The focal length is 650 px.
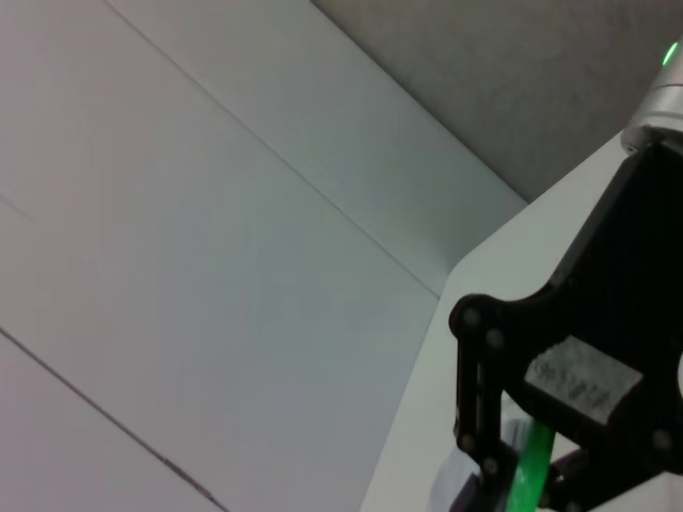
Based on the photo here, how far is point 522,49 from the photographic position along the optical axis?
855mm

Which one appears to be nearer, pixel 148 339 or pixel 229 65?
pixel 148 339

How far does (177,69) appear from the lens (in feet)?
2.43

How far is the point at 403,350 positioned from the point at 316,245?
0.476 ft

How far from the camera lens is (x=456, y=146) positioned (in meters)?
0.98

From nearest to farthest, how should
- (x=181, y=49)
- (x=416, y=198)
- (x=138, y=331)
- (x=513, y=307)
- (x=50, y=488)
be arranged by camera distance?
(x=513, y=307), (x=50, y=488), (x=138, y=331), (x=181, y=49), (x=416, y=198)

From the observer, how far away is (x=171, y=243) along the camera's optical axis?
0.59m

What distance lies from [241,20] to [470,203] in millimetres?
394

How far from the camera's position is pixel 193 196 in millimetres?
642

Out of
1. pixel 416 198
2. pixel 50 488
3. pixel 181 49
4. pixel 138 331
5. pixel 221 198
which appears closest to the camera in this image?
pixel 50 488

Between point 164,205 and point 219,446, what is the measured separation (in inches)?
9.28

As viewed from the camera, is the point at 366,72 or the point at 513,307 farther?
the point at 366,72

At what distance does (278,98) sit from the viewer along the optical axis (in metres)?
0.81

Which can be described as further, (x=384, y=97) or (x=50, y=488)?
(x=384, y=97)

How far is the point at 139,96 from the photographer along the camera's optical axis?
680mm

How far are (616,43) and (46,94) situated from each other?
2.146 feet

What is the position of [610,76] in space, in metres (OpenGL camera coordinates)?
(0.350, 0.232, -0.832)

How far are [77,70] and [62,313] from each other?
27.9 cm

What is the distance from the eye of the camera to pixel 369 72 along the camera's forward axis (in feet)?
3.16

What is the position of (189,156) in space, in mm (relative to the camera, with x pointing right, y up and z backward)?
(-149, 106, -671)

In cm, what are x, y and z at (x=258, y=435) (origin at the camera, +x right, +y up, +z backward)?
(-6.1, -14.3, -52.9)

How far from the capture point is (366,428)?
595 mm

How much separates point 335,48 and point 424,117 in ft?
0.54
